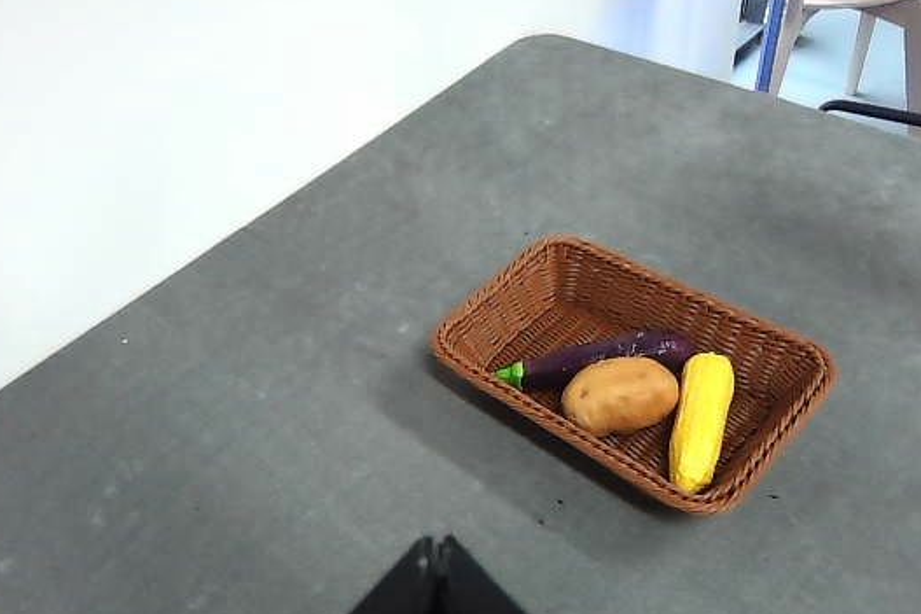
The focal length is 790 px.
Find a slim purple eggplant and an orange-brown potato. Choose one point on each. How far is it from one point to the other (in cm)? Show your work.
Slim purple eggplant: pixel (600, 355), depth ≈ 68.5 cm
Orange-brown potato: pixel (617, 394), depth ≈ 63.8 cm
Difference across the image ≈ 3.4 cm
Depth difference = 68.5 - 63.8 = 4.7 cm
Distance = √(difference across the image² + depth difference²) = √(3.4² + 4.7²) = 5.8 cm
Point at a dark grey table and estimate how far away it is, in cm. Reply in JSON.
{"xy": [212, 453], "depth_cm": 72.5}
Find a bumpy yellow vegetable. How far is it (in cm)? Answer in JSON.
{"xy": [701, 420], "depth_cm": 62.3}
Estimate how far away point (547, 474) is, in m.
0.659
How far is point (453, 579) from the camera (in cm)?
11.1
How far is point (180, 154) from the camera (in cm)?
83.1
